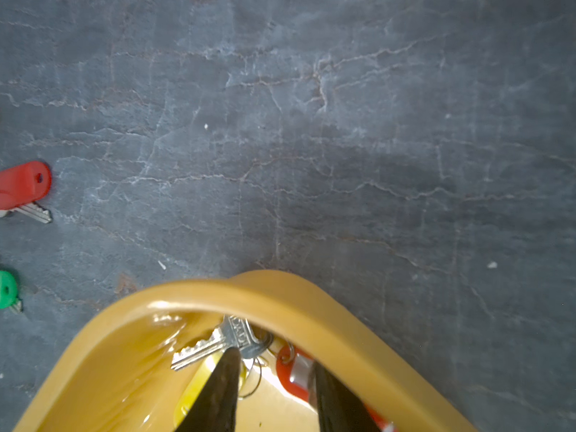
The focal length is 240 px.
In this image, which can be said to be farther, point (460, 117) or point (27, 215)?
point (27, 215)

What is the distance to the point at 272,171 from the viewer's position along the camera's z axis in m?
0.115

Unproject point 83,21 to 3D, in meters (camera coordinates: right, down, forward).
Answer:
(-0.118, -0.104, 0.133)

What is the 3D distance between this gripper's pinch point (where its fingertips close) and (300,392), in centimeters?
2.6

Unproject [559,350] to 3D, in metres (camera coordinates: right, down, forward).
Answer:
(0.102, 0.047, 0.096)

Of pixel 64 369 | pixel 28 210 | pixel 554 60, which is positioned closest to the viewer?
pixel 64 369

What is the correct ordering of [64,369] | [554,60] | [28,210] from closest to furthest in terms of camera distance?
[64,369], [554,60], [28,210]

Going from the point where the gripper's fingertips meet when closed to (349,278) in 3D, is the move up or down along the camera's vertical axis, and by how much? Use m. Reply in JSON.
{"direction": "up", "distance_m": 0.024}

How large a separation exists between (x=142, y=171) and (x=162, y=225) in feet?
0.098

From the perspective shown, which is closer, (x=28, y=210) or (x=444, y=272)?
(x=444, y=272)

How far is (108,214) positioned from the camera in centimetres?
13.2

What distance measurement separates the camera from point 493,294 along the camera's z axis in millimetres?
100

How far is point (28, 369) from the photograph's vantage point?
0.480 feet

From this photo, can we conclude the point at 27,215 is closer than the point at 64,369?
No

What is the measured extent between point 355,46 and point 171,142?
0.098 meters

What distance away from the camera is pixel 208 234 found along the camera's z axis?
0.122 m

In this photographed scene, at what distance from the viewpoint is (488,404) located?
0.331 feet

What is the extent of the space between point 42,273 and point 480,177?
0.776 feet

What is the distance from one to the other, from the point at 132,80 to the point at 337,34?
10.9 centimetres

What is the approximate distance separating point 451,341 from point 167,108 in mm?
166

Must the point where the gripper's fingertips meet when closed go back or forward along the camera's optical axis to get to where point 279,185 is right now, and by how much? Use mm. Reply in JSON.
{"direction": "forward", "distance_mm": 19}

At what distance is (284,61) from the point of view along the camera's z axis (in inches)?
4.43

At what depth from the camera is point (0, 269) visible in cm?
14.6

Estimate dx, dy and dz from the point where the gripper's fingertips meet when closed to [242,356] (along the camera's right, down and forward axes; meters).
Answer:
(-0.017, 0.009, 0.014)

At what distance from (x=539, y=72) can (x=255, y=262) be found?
13.4 centimetres

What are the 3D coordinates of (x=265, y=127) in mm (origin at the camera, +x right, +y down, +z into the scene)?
(-11, -39, 115)

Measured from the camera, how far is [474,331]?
3.99 inches
